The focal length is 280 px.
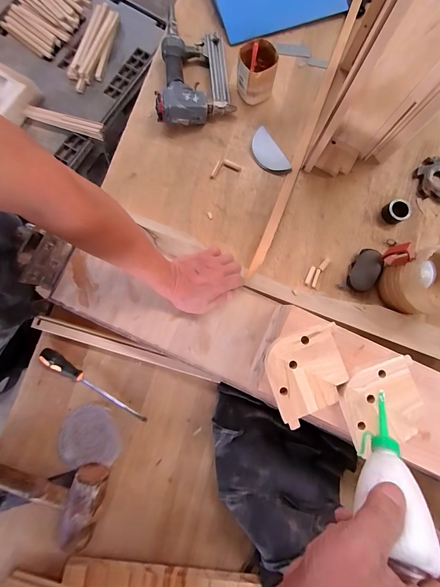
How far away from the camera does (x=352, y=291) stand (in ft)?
1.873

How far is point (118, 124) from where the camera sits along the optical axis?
121.8 centimetres

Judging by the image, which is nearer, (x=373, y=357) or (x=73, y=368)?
(x=373, y=357)

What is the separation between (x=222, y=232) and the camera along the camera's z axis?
0.583 m

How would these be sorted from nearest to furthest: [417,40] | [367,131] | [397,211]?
1. [417,40]
2. [367,131]
3. [397,211]

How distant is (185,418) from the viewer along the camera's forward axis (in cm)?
57.7

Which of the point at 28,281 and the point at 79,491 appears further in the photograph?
the point at 79,491

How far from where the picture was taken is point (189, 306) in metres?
0.484

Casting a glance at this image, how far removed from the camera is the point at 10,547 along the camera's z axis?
1.967 feet

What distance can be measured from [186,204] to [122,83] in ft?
3.606

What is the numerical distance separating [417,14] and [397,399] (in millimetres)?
491

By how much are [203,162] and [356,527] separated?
0.603 m

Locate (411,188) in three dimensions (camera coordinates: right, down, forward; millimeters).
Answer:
(430, -239, 580)

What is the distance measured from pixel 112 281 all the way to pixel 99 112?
113.2 cm

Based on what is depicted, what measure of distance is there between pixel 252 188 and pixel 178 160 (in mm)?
174

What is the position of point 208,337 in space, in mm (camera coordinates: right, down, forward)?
(-18, 71, 509)

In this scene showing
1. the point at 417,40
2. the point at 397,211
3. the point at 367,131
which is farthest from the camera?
the point at 397,211

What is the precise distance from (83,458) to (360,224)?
0.717 m

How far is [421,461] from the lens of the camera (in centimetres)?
37.9

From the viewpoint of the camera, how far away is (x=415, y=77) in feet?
1.223

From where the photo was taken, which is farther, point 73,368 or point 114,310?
point 73,368

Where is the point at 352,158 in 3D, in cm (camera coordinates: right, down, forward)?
(29.0, -29.9, 56.2)

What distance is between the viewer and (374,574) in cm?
22.1
